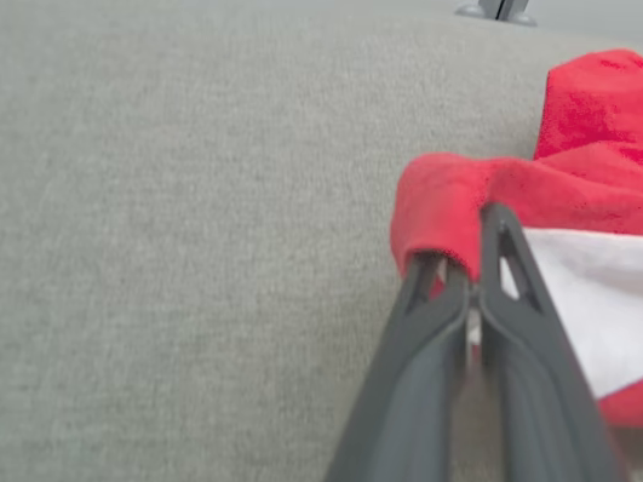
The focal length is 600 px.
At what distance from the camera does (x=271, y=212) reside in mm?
236

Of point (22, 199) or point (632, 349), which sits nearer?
point (632, 349)

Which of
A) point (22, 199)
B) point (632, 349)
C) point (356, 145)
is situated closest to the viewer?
point (632, 349)

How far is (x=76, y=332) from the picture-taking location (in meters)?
0.200

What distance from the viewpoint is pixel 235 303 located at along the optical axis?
0.684ft

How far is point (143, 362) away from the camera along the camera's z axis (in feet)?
0.638

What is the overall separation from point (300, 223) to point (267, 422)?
7.6cm

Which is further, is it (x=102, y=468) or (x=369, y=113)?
(x=369, y=113)

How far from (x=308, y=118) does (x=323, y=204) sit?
56 mm

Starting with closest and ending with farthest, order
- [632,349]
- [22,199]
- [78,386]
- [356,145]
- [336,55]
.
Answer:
[632,349] → [78,386] → [22,199] → [356,145] → [336,55]

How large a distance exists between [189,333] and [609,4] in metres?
0.695

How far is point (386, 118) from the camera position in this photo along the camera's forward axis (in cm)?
28.2

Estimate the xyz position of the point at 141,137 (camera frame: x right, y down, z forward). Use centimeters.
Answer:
(-7.0, -4.2, 25.9)

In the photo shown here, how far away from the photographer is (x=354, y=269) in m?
0.219

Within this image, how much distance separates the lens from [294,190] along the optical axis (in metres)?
0.244

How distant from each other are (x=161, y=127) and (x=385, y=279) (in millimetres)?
116

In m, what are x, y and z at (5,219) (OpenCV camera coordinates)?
(-0.101, -0.008, 0.227)

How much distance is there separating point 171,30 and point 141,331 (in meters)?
0.182

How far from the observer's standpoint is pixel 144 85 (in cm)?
28.5

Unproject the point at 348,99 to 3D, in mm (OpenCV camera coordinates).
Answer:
(12, -69, 292)

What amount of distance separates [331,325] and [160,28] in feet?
0.660

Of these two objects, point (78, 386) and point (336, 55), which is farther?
point (336, 55)

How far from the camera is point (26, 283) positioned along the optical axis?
0.690 feet
